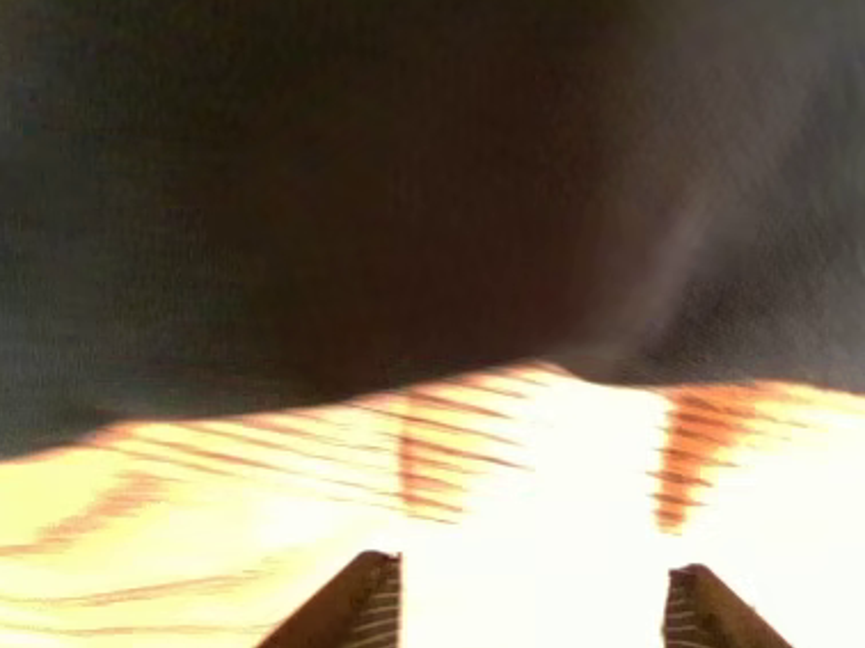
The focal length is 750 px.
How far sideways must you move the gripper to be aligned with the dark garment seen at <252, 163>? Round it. Left by 3 cm
